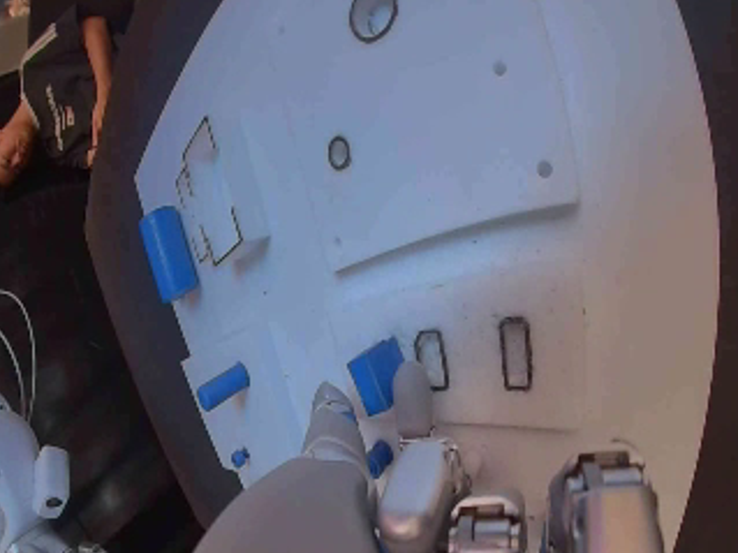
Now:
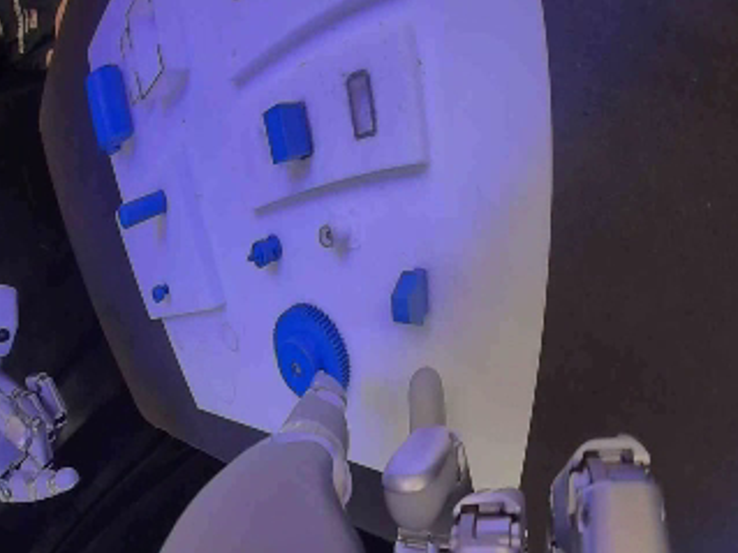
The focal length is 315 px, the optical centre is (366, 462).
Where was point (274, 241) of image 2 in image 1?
[386, 454]
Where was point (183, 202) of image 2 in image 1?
[267, 377]
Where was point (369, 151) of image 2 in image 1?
[519, 405]
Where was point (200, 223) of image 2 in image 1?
[288, 406]
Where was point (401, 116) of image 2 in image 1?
[561, 377]
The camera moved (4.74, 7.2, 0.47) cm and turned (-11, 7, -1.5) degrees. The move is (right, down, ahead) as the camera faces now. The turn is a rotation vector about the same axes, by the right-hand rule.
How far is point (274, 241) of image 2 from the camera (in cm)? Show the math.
Same point in image 1: (386, 454)
Lens distortion: too large to triangulate
Estimated depth: about 17.3 cm
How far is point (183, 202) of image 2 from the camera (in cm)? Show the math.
Same point in image 1: (267, 377)
Lens distortion: too large to triangulate
Estimated depth: about 18.1 cm
